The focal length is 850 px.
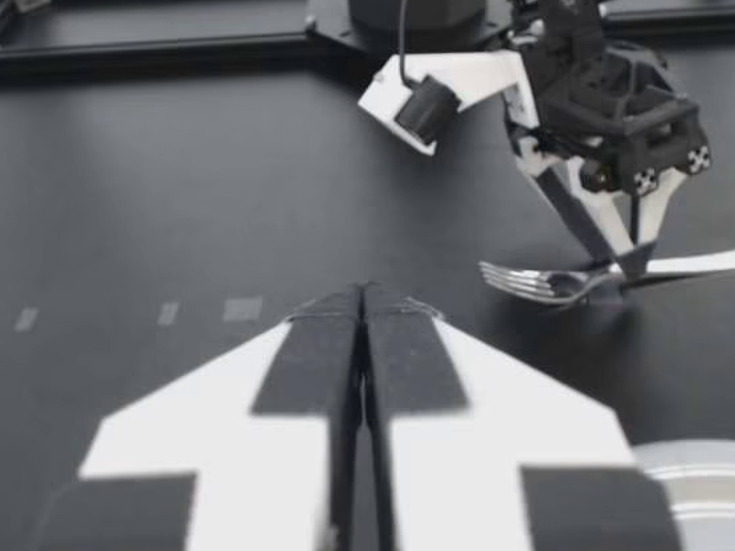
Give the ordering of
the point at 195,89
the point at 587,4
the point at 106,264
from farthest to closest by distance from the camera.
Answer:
the point at 195,89 → the point at 106,264 → the point at 587,4

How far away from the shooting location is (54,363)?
0.485m

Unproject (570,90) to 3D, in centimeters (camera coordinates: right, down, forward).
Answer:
(9.4, -8.6, 39.1)

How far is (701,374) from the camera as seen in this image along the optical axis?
1.435ft

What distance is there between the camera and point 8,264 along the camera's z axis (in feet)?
1.825

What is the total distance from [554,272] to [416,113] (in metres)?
0.164

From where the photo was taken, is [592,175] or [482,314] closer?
[592,175]

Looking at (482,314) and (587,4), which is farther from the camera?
(482,314)

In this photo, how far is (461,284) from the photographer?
50.5 centimetres

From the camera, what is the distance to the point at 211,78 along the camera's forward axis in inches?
28.46

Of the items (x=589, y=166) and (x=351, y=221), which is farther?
(x=351, y=221)

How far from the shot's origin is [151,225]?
574 mm

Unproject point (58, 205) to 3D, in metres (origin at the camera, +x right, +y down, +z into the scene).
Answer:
(-0.219, -0.050, 0.602)

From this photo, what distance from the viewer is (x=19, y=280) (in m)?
0.543

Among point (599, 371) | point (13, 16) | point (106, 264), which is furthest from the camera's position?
point (13, 16)

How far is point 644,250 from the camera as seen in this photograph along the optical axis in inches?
17.59

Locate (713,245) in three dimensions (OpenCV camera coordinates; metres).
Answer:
(0.210, -0.018, 0.512)

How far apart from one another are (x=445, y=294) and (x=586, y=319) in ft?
0.268

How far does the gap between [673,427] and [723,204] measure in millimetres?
191

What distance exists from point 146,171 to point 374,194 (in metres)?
0.175

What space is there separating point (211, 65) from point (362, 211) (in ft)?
0.855

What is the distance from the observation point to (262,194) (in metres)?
0.591

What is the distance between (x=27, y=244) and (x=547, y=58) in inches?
14.59
